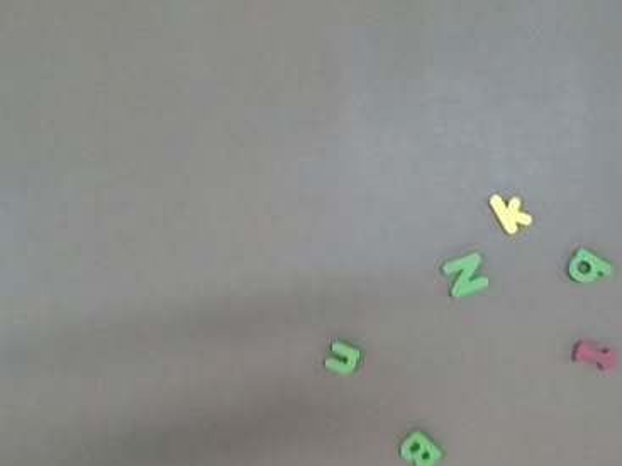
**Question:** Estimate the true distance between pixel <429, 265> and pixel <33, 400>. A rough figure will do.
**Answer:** 14in.

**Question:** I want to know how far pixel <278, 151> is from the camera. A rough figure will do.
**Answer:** 22in.

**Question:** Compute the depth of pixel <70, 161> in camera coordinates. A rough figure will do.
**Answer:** 22in.

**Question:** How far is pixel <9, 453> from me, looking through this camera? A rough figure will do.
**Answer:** 23in.

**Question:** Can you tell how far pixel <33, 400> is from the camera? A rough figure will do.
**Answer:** 23in.

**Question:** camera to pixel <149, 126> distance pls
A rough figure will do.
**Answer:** 22in.

